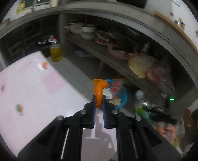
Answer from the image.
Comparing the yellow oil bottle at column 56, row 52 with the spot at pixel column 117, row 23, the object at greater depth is the yellow oil bottle at column 56, row 52.
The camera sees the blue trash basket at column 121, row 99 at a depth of 0.59 m.
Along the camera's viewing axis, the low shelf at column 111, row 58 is 0.59 m out.
